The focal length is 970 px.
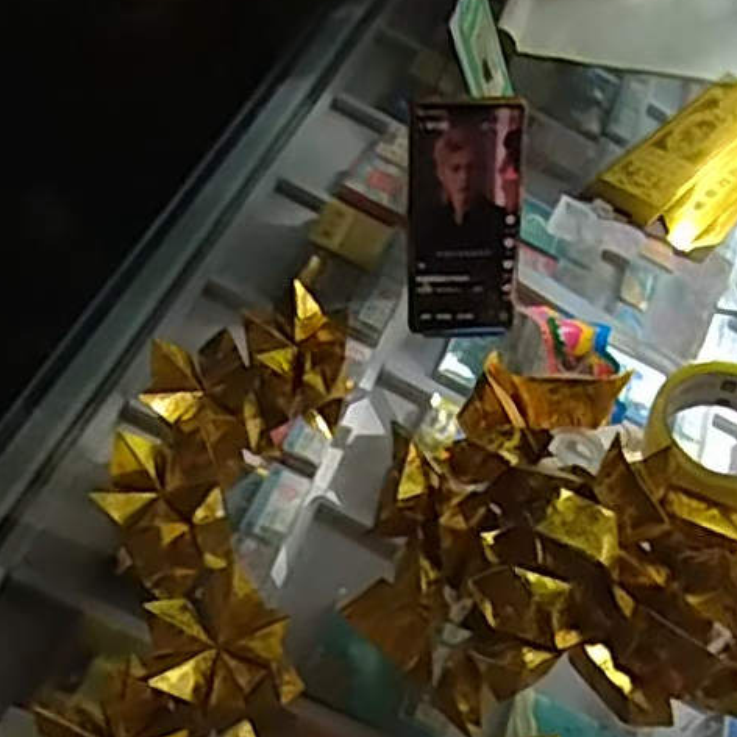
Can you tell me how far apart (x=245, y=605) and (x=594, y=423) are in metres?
0.26

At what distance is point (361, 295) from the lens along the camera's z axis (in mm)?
755

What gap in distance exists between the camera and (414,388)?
0.75 meters

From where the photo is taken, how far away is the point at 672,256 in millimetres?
728

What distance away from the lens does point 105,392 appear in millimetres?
676

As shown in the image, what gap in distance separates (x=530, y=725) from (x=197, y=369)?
1.056 feet

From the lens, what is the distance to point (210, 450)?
1.794 ft

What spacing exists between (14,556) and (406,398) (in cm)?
30.3

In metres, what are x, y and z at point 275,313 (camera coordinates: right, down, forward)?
(-0.057, -0.034, 0.603)

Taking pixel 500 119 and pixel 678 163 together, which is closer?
pixel 500 119

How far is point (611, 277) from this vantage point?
884 millimetres

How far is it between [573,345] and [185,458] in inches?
10.36

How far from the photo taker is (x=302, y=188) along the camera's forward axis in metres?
0.84

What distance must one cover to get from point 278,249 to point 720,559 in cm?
44.0

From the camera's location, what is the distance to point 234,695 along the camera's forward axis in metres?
0.46

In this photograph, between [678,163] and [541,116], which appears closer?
[678,163]

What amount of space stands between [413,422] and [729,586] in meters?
0.30

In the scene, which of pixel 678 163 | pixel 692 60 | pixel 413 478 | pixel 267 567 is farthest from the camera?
pixel 692 60

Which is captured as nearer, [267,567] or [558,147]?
[267,567]

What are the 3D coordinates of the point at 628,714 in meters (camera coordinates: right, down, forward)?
(0.135, 0.179, 0.489)

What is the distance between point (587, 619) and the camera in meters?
0.49

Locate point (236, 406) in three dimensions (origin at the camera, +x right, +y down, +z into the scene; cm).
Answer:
(-7.7, 2.2, 56.7)

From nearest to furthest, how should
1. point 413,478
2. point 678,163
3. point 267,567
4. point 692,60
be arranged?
point 413,478
point 267,567
point 678,163
point 692,60
